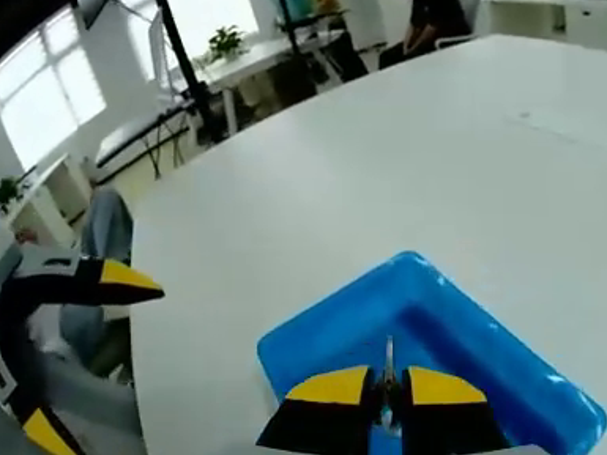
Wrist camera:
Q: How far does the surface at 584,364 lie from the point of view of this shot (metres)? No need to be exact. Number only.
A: 0.15
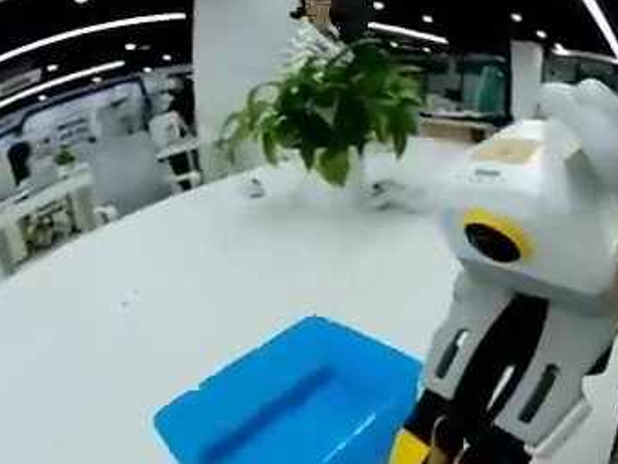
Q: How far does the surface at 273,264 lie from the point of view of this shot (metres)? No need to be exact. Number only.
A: 0.58
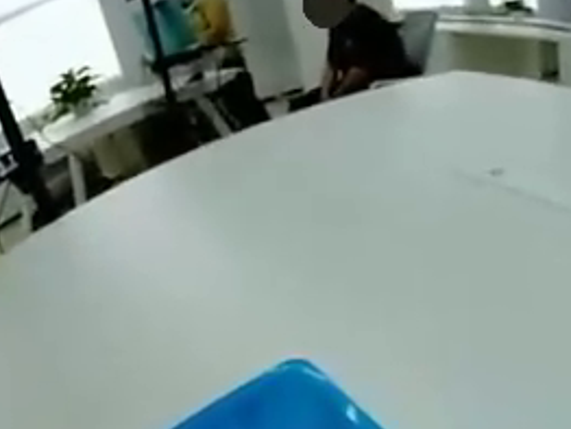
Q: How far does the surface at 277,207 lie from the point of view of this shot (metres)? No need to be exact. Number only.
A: 0.46
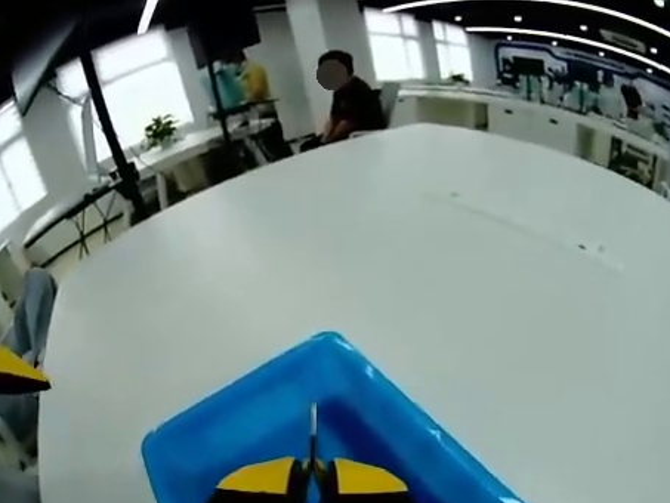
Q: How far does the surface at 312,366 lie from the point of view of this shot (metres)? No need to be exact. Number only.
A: 0.16
